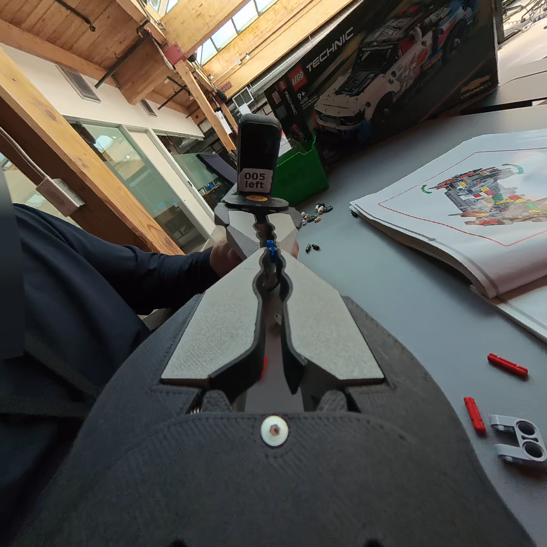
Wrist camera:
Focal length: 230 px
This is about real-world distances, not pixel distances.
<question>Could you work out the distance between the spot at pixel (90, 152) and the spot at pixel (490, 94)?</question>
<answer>~122.8 cm</answer>
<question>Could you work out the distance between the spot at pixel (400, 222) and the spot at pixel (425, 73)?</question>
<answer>~47.4 cm</answer>
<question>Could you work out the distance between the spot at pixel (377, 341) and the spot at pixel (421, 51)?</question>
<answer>~67.0 cm</answer>
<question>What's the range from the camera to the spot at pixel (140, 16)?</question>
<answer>Maybe 330.8 cm.</answer>
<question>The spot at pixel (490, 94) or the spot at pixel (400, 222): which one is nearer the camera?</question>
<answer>The spot at pixel (400, 222) is in front.</answer>
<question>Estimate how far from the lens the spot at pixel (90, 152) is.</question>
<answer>89.6 cm or so.</answer>
